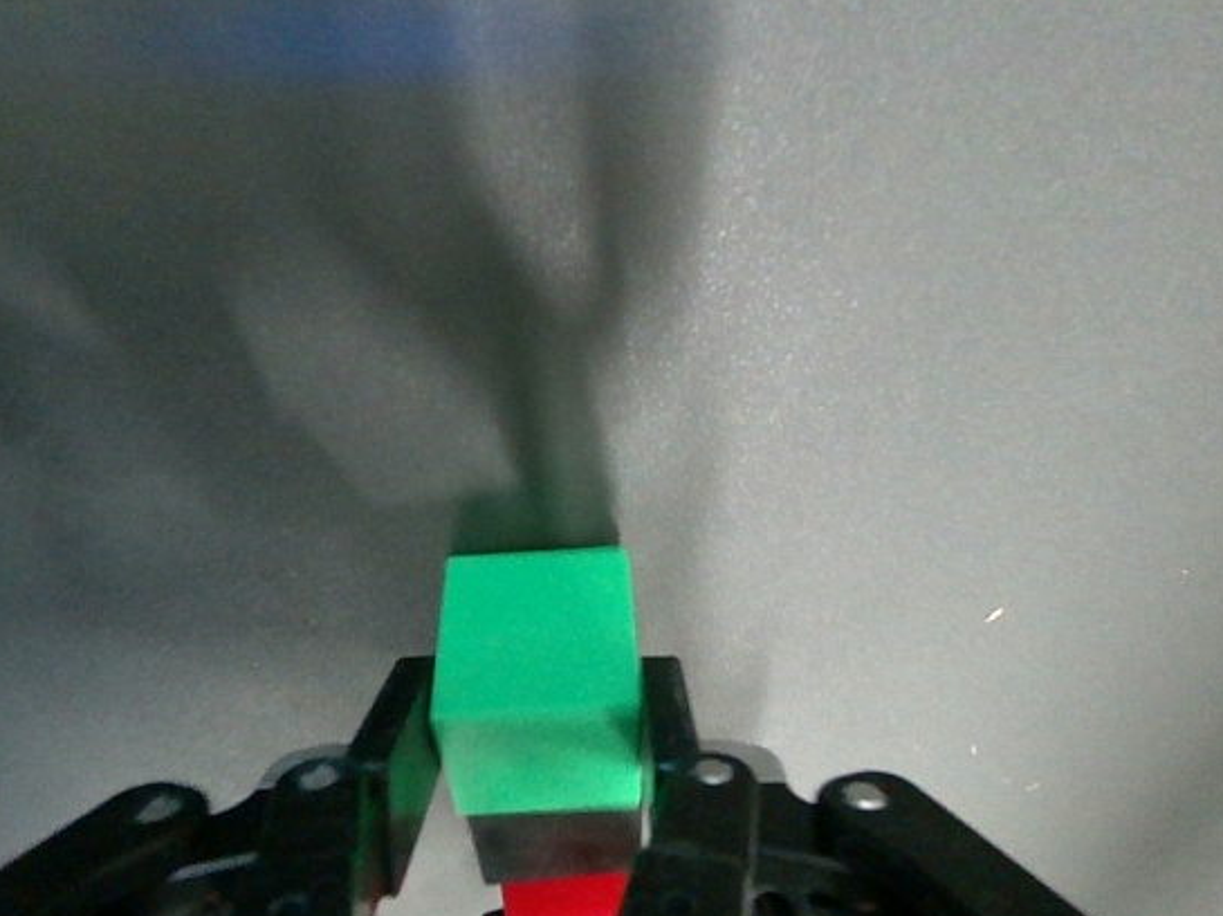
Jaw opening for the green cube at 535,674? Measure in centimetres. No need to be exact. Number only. 3
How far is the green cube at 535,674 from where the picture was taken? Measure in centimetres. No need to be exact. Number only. 14
